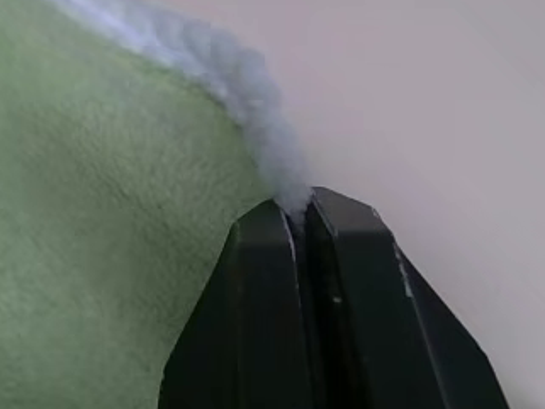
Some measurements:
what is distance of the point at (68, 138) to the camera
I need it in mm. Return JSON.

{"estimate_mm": 113}

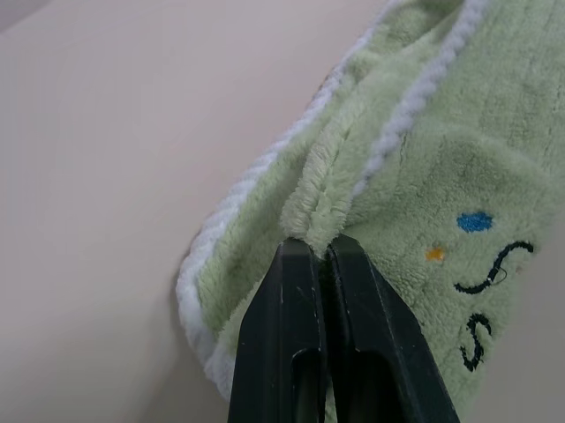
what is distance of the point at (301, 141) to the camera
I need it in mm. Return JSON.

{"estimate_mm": 122}

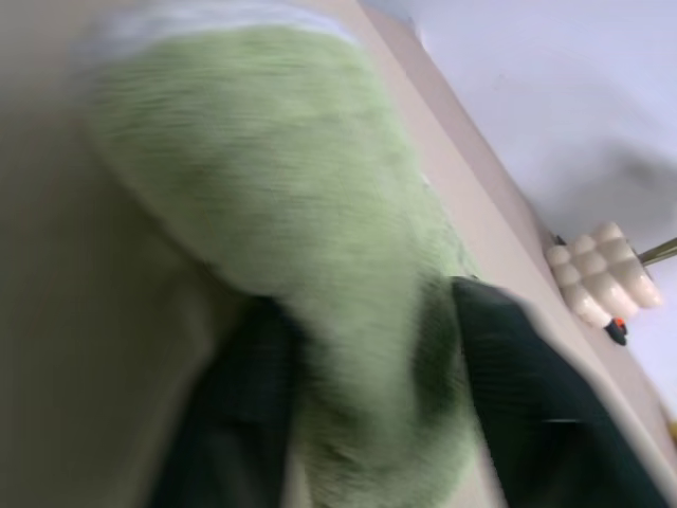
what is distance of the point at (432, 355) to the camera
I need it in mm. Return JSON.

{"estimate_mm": 85}

